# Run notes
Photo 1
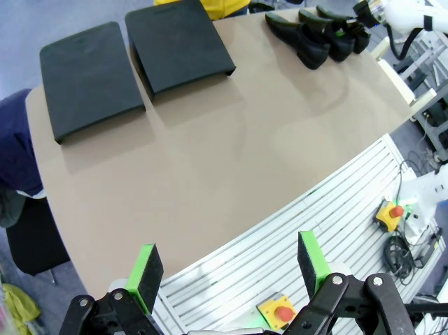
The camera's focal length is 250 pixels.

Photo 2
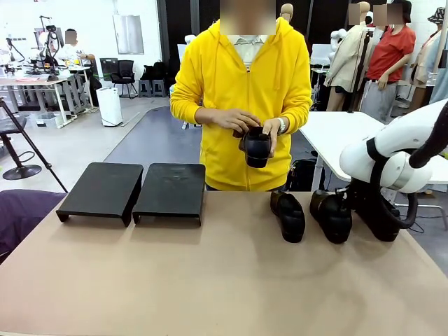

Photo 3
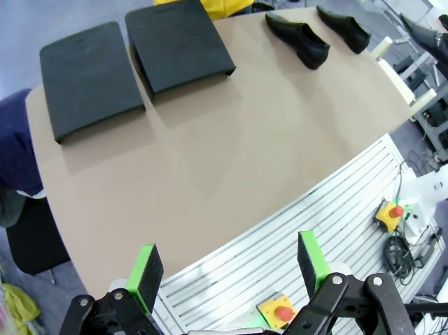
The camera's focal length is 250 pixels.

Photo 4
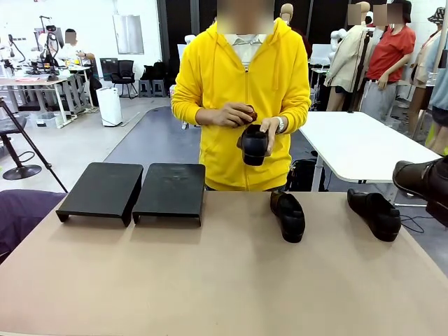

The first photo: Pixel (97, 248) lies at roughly 45.7 centimeters from the camera.
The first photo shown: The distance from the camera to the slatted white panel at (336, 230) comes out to 72.5 centimeters.
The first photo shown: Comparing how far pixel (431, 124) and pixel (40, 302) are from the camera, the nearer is pixel (40, 302).
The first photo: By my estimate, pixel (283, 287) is 64.1 centimeters from the camera.
